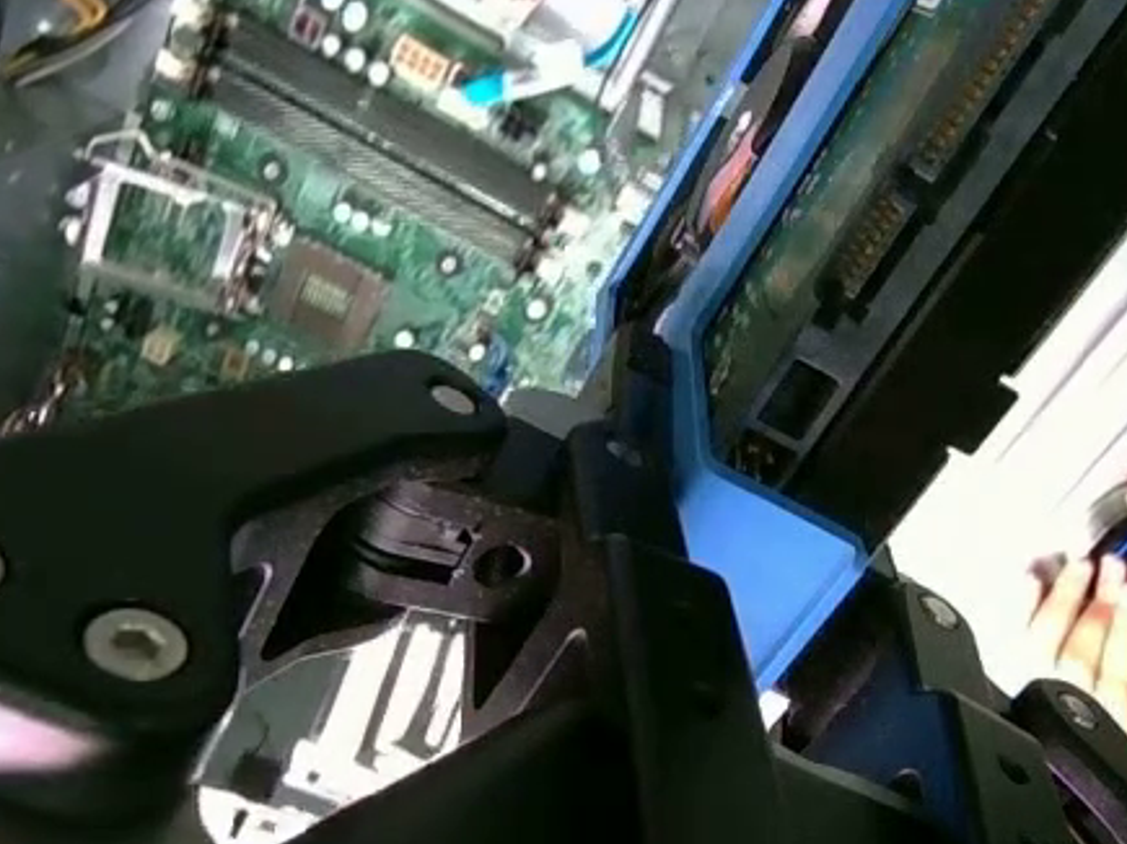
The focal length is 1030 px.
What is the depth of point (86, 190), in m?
0.369
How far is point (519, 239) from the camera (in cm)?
39.8
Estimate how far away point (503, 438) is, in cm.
11.3
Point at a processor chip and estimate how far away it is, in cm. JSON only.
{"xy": [325, 296], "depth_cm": 41.4}
